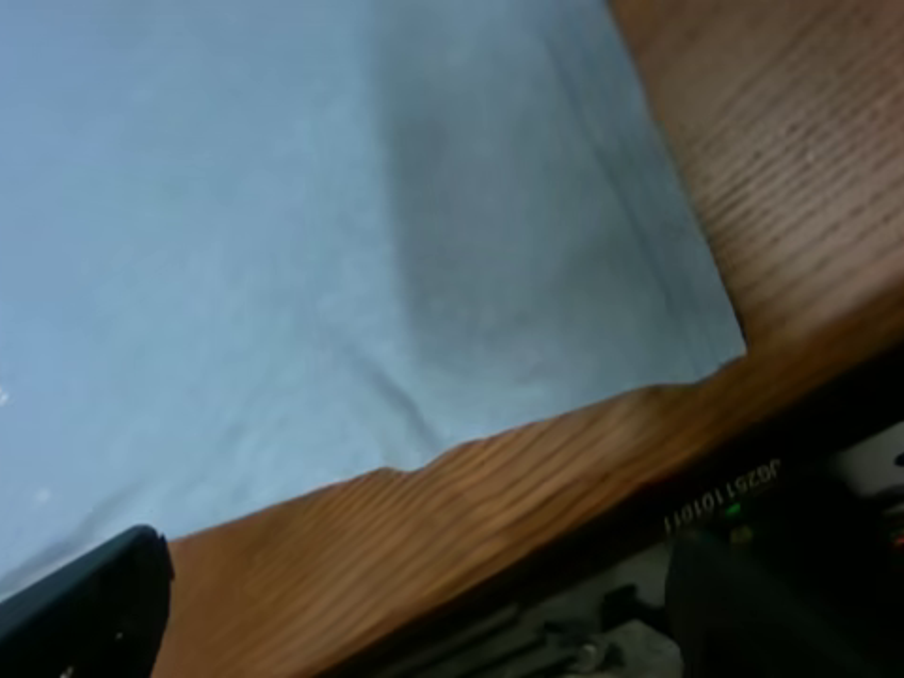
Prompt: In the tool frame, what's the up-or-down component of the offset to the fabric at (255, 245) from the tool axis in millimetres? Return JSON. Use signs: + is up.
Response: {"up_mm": 16}

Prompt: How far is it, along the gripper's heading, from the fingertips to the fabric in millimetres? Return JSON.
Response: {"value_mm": 118}

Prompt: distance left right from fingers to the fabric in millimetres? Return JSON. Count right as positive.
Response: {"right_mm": -53}

